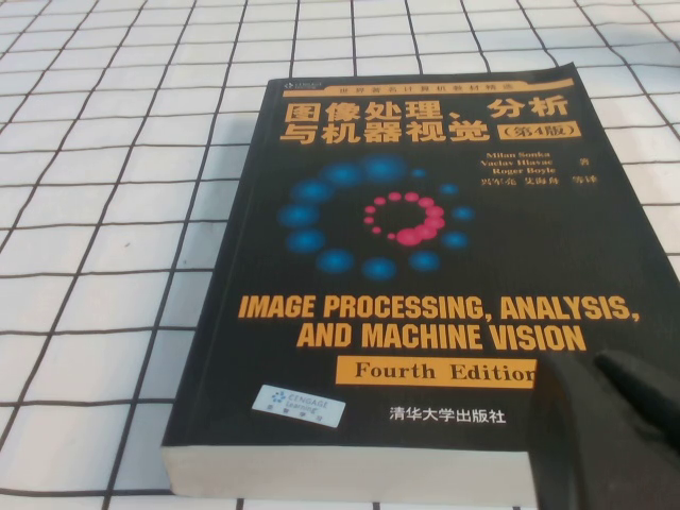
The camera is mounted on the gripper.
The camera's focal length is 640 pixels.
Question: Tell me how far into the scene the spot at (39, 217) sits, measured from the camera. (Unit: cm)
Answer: ~38.6 cm.

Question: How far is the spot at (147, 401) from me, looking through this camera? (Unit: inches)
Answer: ~11.0 in.

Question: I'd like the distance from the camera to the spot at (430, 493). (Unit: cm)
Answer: ~22.8 cm.

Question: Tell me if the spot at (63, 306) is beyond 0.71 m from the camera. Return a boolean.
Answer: False

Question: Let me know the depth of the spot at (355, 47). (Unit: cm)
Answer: ~52.7 cm.

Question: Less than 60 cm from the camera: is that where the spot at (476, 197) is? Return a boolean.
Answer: True

